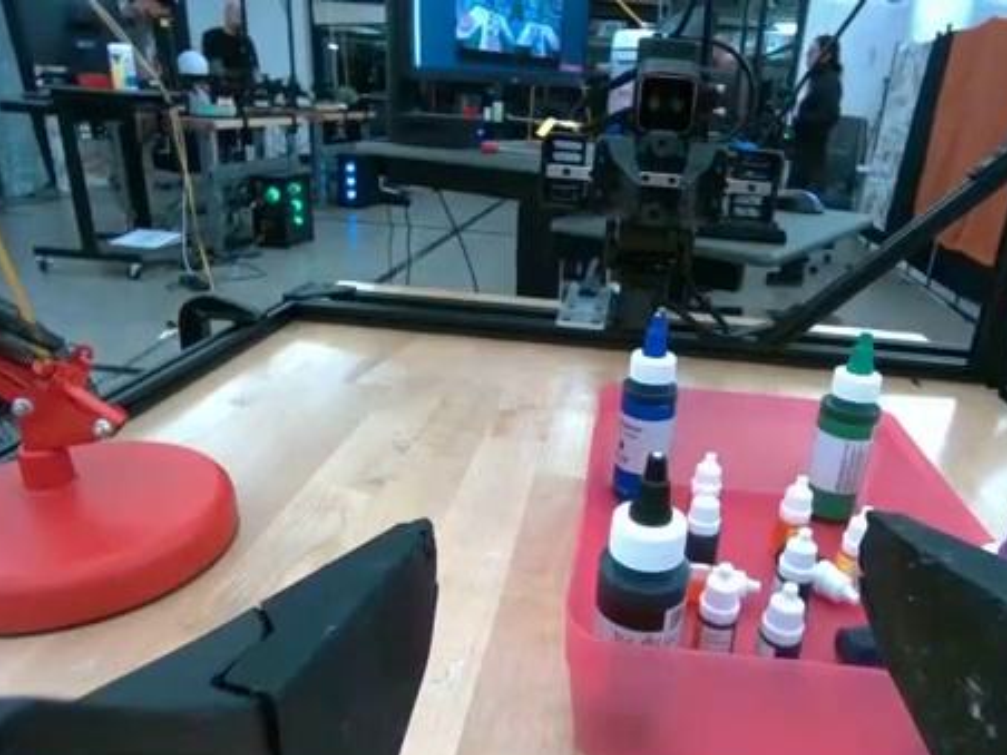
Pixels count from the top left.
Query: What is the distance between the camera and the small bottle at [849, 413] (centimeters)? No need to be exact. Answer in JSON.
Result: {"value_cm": 42}
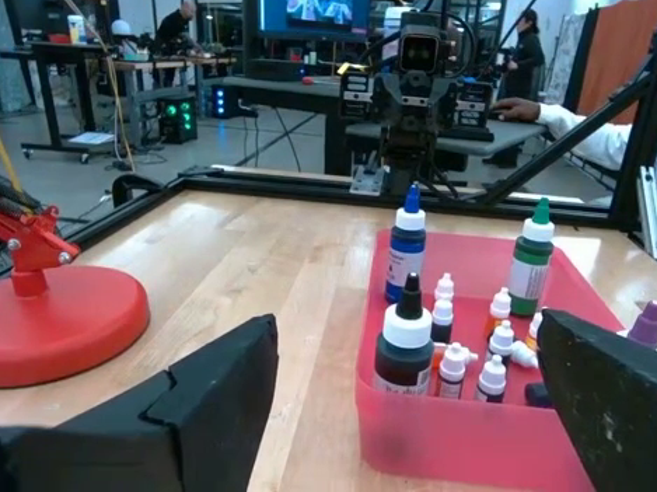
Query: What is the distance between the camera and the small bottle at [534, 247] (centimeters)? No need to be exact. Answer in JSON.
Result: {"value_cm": 42}
